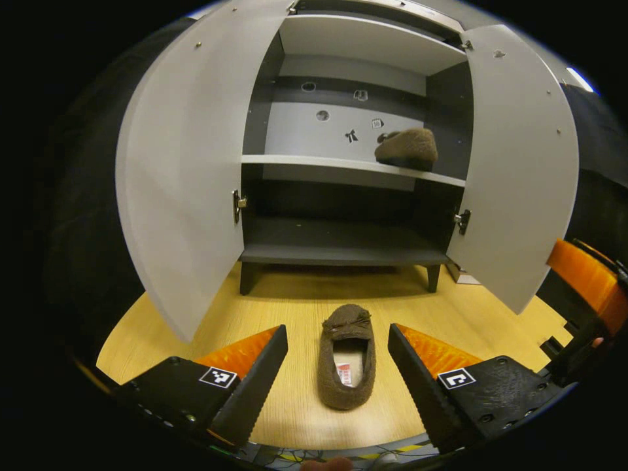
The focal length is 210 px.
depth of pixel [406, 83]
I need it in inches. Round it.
19 in.

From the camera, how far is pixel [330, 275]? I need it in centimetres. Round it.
54 cm.

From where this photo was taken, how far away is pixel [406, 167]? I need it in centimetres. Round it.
34 cm.

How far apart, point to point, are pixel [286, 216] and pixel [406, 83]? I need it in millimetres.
664 mm.

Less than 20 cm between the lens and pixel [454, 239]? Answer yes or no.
No.

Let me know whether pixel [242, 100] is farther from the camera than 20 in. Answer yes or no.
No.

